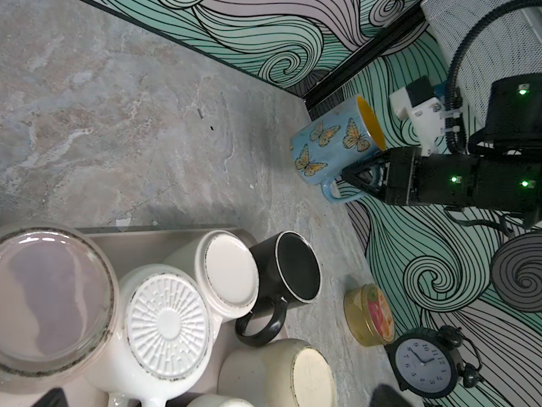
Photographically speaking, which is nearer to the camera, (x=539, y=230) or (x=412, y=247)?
(x=539, y=230)

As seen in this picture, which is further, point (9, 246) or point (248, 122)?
point (248, 122)

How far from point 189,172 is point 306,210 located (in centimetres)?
27.4

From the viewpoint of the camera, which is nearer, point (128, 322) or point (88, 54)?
point (128, 322)

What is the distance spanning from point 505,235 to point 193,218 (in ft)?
1.988

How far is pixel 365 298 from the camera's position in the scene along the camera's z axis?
0.582 metres

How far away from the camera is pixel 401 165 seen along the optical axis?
412 millimetres

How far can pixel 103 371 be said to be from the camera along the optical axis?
20.1 centimetres

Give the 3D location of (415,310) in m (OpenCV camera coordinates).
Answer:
(0.310, 0.224, 0.765)

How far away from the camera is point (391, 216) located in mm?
802

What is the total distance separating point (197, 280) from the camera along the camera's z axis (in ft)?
0.907

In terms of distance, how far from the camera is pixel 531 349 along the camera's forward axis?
25.84 inches

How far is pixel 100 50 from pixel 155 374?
0.390 m

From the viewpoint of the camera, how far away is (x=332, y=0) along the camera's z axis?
2.196ft

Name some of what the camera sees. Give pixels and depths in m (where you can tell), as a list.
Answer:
- white ribbed mug (169, 324): 0.227 m
- handle (328, 193): 0.521 m
- butterfly mug (337, 145): 0.471 m
- inverted glass mug (35, 305)

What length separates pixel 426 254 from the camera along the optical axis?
75.7cm

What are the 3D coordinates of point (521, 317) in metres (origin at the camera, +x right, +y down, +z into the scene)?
(0.451, 0.198, 0.666)

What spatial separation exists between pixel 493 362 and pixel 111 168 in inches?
30.09
